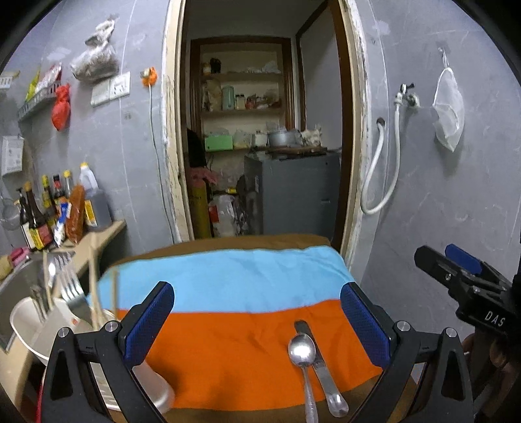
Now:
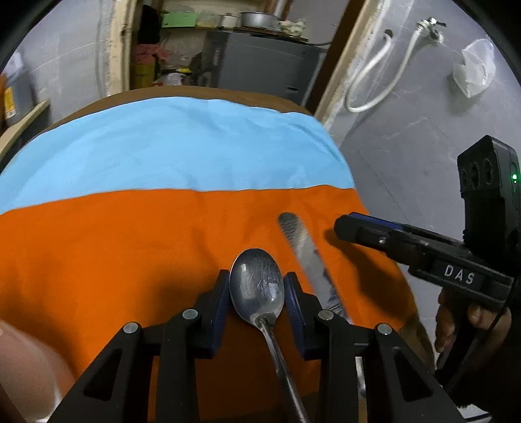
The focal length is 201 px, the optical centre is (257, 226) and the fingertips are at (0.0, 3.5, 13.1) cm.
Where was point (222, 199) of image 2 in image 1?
[264, 316]
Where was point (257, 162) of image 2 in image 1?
[283, 293]
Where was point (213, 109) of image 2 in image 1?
[257, 258]
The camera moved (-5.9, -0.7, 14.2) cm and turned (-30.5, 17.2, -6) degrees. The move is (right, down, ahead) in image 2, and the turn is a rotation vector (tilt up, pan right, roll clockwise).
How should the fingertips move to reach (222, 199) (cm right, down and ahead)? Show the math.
Match in image 1: (264, 316)
Lens distortion: small
Without the rotation = (264, 316) rotated by (30.5, -17.2, 6) degrees = (199, 201)
Shift in x = 199 - 222 = -23 px
Pixels from centre = 199 - 257 = -58 px
Depth = (focal length * move right - pixels from centre * move ahead) / shift = (201 * (-5.9) - (-58) * 14.2) / (-23) = (-1185.9 - (-823.6)) / (-23) = -362.3 / (-23) = 15.8 cm
Right of the camera = (x - centre x) * depth / focal length = (222 - 257) * 15.8 / 201 = -2.8 cm
Down from the camera = (y - centre y) * depth / focal length = (199 - 226) * 15.8 / 201 = -2.1 cm
From the fingertips = (right, down, depth) - fingertips = (-2.8, -2.1, 15.8) - (0.0, 3.5, 13.1) = (-2.8, -5.6, 2.7) cm
Is that point where the fingertips would close? no
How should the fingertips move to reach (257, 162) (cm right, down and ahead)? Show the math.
Match in image 1: (283, 293)
Lens distortion: small
Without the rotation = (283, 293) rotated by (30.5, -17.2, 6) degrees = (220, 182)
Shift in x = 220 - 257 = -37 px
Pixels from centre = 220 - 257 = -37 px
Depth = (focal length * move right - pixels from centre * move ahead) / shift = (201 * (-5.9) - (-37) * 14.2) / (-37) = (-1185.9 - (-525.4)) / (-37) = -660.5 / (-37) = 17.9 cm
Right of the camera ≈ 0.0 cm
Down from the camera ≈ -6.0 cm
From the fingertips = (right, down, depth) - fingertips = (0.0, -6.0, 17.9) - (0.0, 3.5, 13.1) = (0.0, -9.5, 4.8) cm
Is that point where the fingertips would close? no
